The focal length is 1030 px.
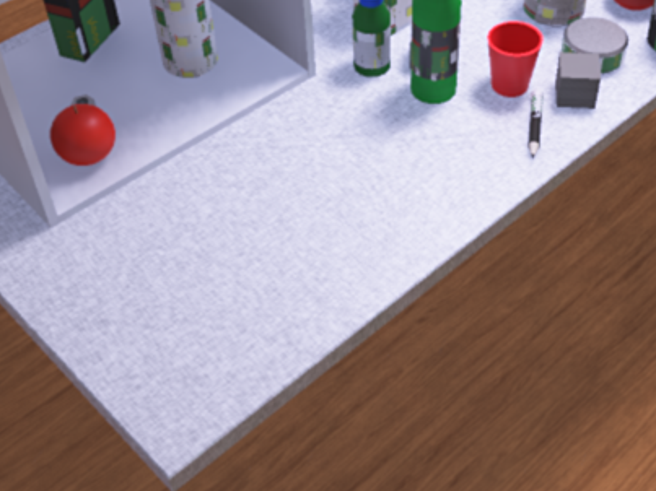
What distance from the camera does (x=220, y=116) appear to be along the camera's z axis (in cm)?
128.6

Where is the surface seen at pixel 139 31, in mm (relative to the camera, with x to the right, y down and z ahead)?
(-256, -291, 1406)

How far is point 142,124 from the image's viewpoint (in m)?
1.28

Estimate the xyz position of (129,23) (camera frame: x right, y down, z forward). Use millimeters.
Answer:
(-272, -305, 1419)

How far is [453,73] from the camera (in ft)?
4.18

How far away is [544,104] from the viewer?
4.239ft

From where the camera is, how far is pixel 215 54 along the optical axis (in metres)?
1.34

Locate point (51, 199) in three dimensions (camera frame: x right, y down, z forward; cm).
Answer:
(-30.7, -5.2, 116.5)

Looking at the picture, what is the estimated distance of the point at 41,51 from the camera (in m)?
1.39

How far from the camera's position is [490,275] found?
6.281ft

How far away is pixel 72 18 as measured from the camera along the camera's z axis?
4.302 ft

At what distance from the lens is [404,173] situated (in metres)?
1.22
